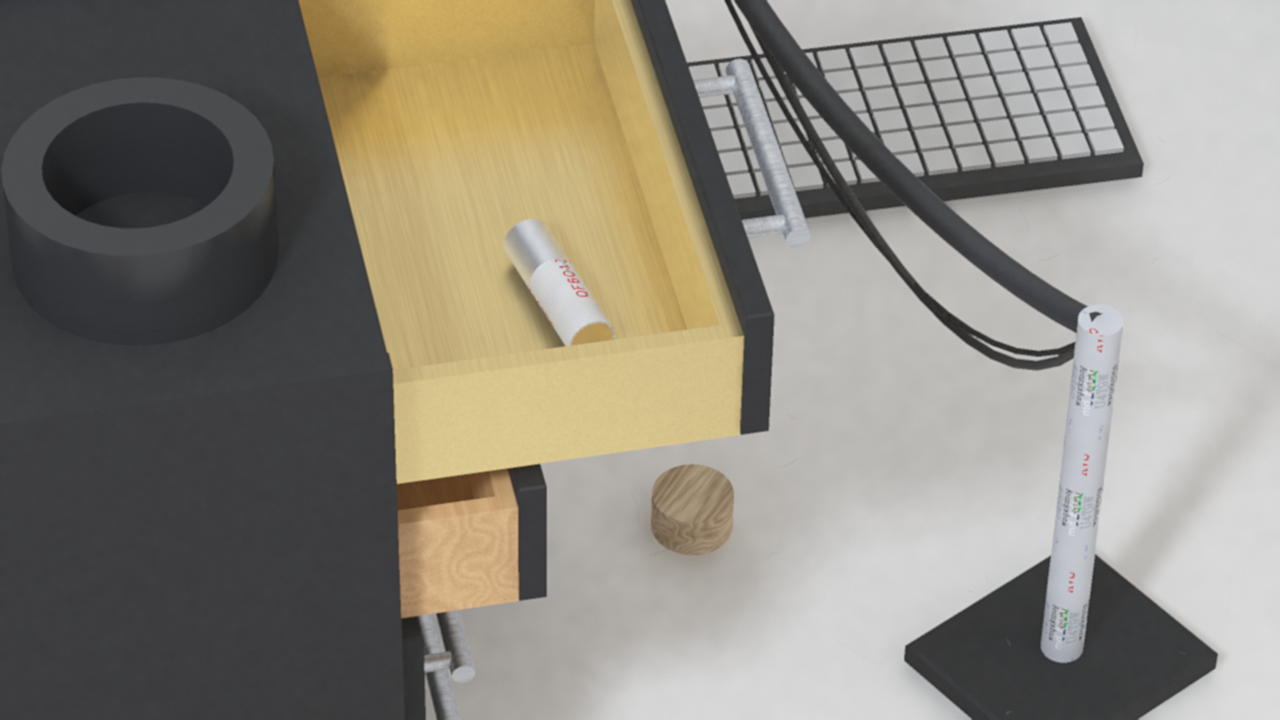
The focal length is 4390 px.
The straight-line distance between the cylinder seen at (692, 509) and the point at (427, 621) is 0.17 m.
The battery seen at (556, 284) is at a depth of 1.85 m.
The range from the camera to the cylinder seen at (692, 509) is 2.22 m.
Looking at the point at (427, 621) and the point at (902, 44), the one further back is the point at (902, 44).
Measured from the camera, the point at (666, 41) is 1.89 m away.
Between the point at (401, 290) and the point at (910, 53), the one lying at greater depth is the point at (910, 53).
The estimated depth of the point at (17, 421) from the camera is 1.70 m.
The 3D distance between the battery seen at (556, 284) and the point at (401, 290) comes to 0.07 m.
